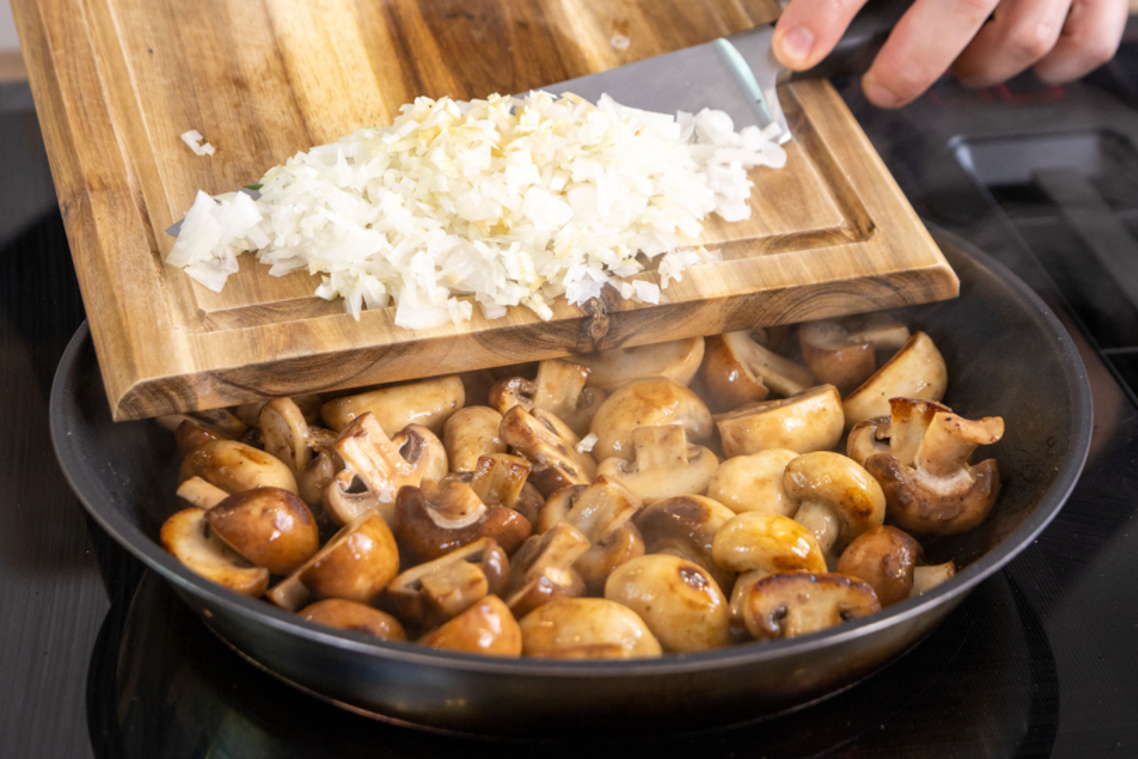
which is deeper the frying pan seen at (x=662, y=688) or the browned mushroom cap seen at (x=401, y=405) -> The more distant is the browned mushroom cap.
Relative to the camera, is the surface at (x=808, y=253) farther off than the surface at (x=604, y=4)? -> No
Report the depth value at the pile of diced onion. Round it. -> Its depth is about 42 centimeters.
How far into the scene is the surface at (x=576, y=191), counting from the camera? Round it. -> It's about 43 centimeters away.
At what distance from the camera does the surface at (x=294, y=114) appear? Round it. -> Close to 48 centimeters.
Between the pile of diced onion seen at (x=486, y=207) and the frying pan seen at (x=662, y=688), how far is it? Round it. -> I get 15 centimeters.
